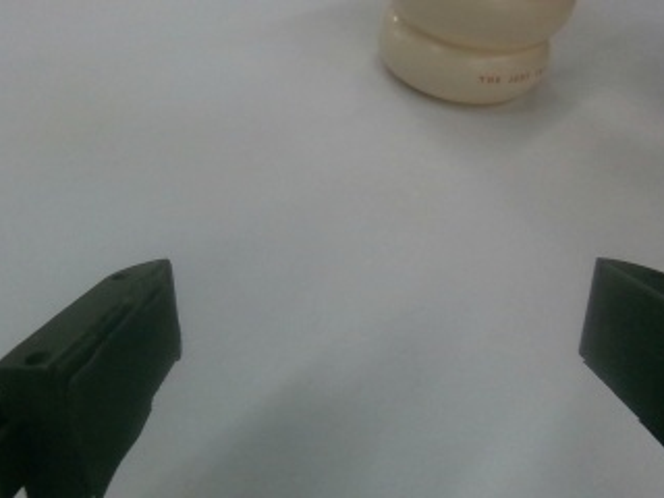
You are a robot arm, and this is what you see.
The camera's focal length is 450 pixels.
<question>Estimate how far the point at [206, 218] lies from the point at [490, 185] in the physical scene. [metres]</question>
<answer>Straight line: 0.133 m.</answer>
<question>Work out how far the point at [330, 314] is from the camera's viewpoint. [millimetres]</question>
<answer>Roughly 162 mm from the viewpoint.</answer>
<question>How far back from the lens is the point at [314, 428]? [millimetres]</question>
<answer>Approximately 135 mm.</answer>
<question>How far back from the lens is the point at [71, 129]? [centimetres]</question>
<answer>The camera is 21.7 cm from the point at [71, 129].</answer>
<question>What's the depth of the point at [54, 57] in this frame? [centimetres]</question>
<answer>Estimated at 25.8 cm.</answer>
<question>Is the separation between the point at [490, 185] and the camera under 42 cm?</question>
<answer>Yes.</answer>
